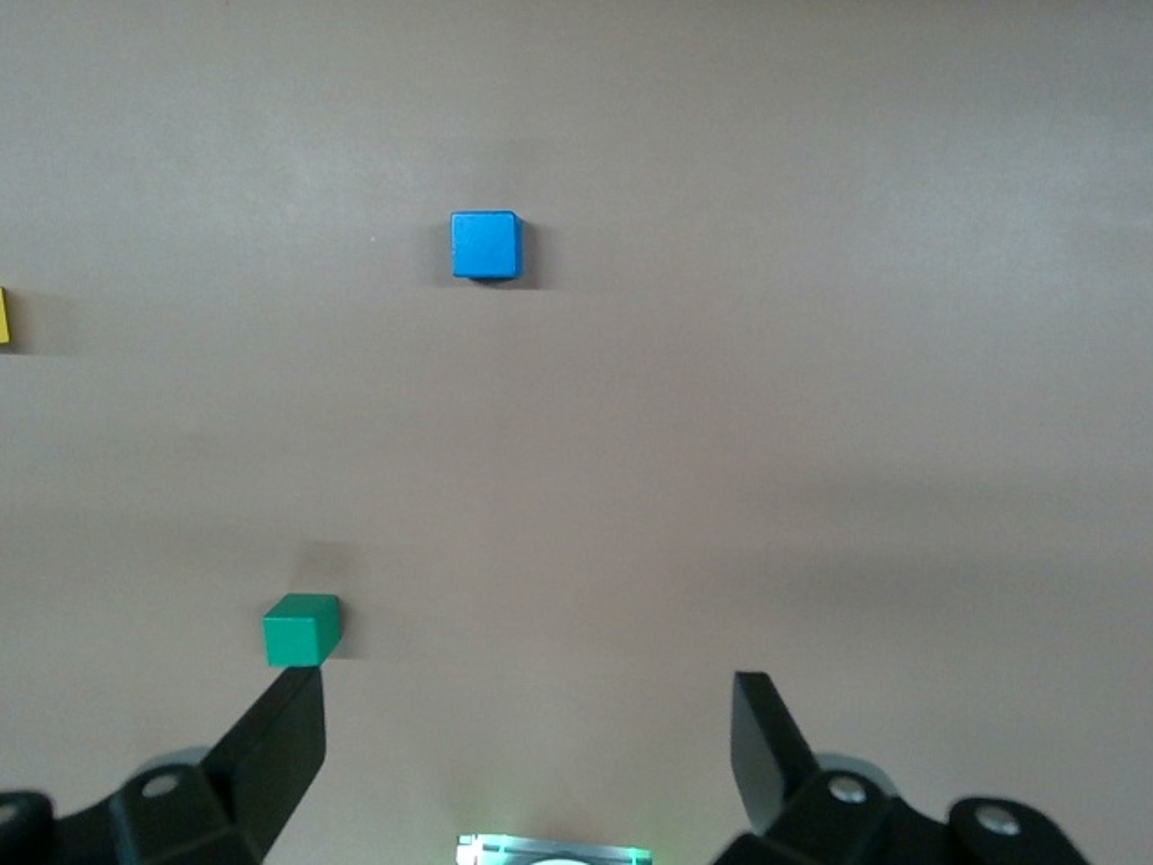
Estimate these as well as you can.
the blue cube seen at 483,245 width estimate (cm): 5.5
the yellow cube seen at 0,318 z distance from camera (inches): 24.0
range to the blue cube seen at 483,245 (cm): 53.5
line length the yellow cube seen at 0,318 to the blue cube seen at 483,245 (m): 0.445
